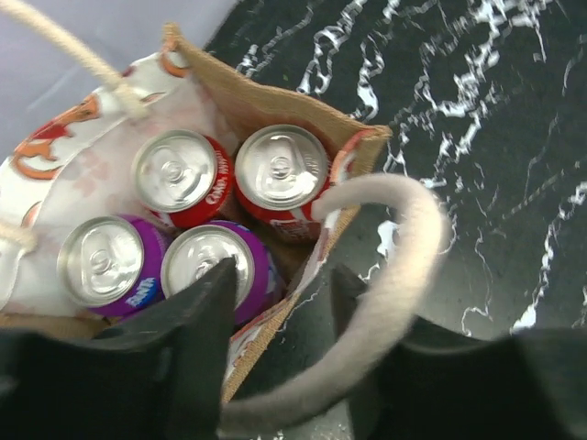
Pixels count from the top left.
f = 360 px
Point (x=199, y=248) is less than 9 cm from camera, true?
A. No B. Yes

A. No

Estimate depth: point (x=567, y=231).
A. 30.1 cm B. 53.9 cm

A. 30.1 cm

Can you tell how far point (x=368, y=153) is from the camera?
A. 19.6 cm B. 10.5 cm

A. 19.6 cm

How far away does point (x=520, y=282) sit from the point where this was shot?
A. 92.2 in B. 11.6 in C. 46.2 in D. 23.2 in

B. 11.6 in

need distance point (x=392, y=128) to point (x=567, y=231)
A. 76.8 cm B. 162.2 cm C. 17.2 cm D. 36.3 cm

C. 17.2 cm

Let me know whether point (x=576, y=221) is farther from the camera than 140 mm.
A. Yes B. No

A. Yes

